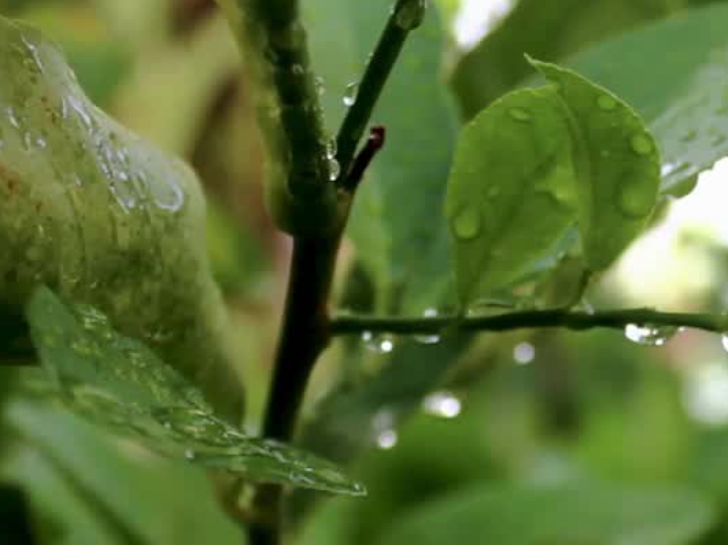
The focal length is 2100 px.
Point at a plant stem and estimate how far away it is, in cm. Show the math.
Location: (527, 319)
Edges: (329, 327), (723, 319)
Size in the image = √((723 − 329)² + (327 − 319)²) = 394 px
Real size ≈ 3.6 cm
Depth = focal length × real size / size in the image = 2100 × 3.6 / 394 = 19.2 cm
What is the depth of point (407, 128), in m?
0.224
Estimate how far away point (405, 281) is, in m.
0.216
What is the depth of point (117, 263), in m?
0.180
